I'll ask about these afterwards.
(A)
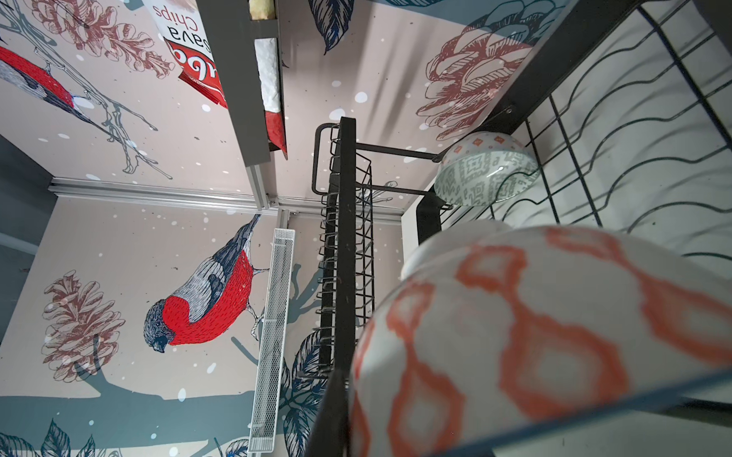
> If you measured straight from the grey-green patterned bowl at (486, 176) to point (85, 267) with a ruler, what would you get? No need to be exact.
0.93 m
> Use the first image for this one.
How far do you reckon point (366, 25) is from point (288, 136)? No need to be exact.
0.28 m
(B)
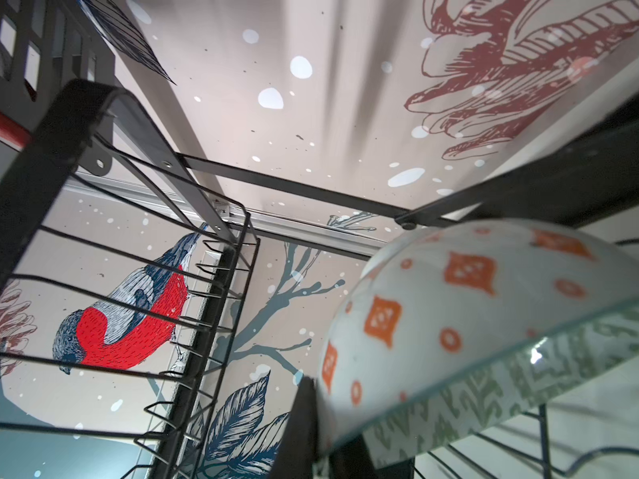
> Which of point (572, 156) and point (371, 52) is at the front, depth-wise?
Point (572, 156)
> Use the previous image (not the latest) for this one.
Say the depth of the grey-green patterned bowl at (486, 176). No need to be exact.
0.40 m
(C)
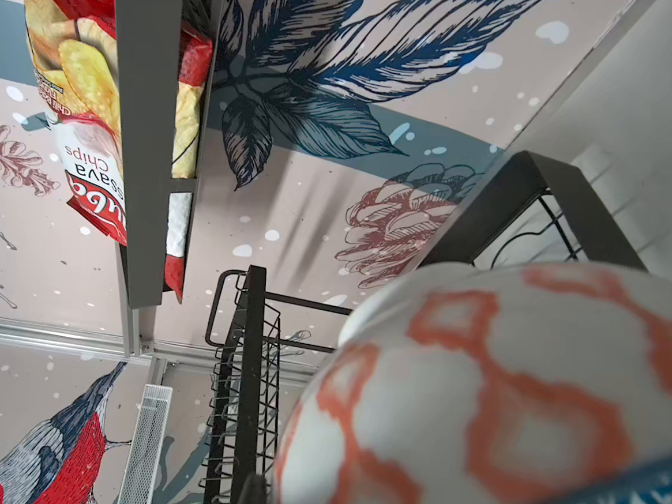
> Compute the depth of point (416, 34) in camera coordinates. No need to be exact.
0.40 m
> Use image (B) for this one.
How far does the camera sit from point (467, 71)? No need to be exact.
0.22 m
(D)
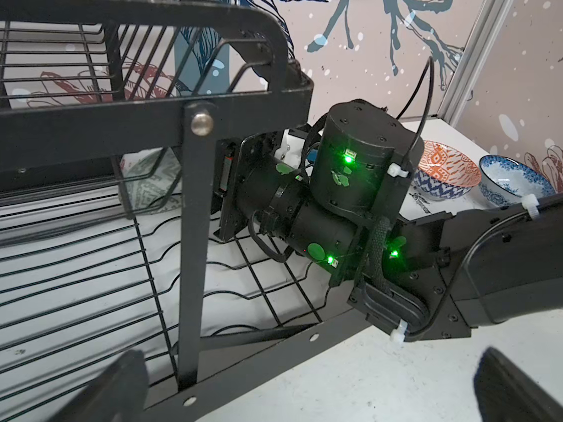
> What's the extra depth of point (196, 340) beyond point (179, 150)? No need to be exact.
0.07 m
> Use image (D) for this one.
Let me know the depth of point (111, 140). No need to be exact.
0.11 m
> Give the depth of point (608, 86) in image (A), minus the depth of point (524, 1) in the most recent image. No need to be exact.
-0.35 m
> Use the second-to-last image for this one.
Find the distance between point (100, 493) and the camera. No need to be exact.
0.64 m
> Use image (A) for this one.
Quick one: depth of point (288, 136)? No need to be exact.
0.59 m
